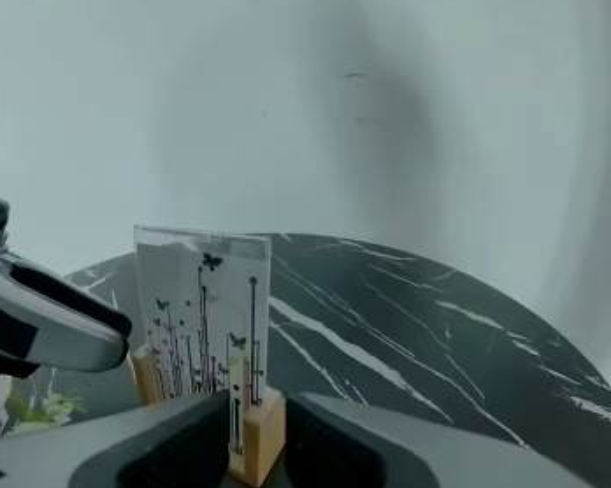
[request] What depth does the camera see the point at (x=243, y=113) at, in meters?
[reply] About 0.445 meters.
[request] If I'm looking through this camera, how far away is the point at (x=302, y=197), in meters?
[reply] It's 0.495 meters away.
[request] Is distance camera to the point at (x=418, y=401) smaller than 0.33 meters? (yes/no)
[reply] Yes
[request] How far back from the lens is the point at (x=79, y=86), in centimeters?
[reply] The camera is 39.3 centimeters from the point at (x=79, y=86).
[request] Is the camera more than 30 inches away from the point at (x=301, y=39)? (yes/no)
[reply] No
